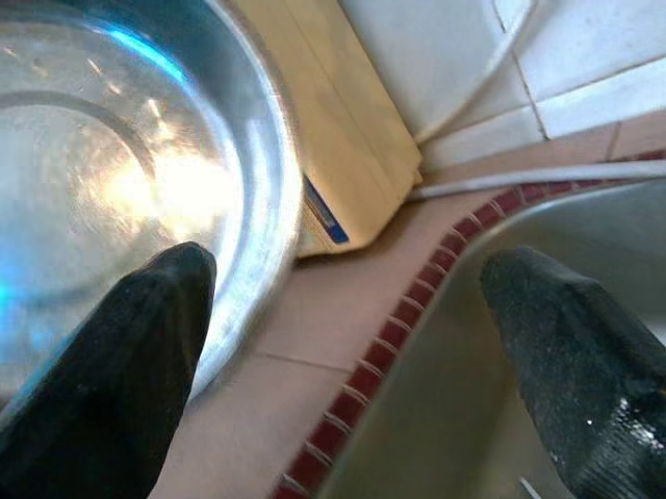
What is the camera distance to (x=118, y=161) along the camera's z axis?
141 mm

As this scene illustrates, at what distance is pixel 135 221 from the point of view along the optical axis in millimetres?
141

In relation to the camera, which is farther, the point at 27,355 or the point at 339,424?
the point at 339,424

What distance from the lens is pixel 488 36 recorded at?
13.27 inches

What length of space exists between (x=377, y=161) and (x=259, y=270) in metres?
0.240

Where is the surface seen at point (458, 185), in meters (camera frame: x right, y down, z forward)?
(0.109, -0.052, 0.360)

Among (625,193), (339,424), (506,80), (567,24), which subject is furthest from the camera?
(506,80)

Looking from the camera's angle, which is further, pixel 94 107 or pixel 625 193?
pixel 625 193

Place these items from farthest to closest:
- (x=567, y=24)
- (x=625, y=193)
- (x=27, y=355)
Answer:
(x=567, y=24), (x=625, y=193), (x=27, y=355)

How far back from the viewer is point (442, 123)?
39.8cm

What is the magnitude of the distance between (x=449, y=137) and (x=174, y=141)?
0.325 m

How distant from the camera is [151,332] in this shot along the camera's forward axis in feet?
0.211

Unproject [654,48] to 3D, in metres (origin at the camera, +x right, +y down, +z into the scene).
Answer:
(0.221, -0.135, 0.282)

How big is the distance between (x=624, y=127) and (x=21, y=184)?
1.204 ft

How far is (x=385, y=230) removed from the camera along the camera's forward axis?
0.391 metres

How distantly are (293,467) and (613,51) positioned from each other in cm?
34.9

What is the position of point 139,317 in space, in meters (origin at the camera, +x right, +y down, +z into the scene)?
(-0.031, 0.012, 0.065)

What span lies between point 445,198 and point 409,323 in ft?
0.488

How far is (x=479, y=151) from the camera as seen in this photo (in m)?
0.399

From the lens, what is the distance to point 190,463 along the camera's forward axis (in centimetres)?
26.6

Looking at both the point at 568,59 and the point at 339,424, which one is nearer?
the point at 339,424

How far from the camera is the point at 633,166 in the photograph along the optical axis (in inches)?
10.11

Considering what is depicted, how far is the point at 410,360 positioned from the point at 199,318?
0.673ft
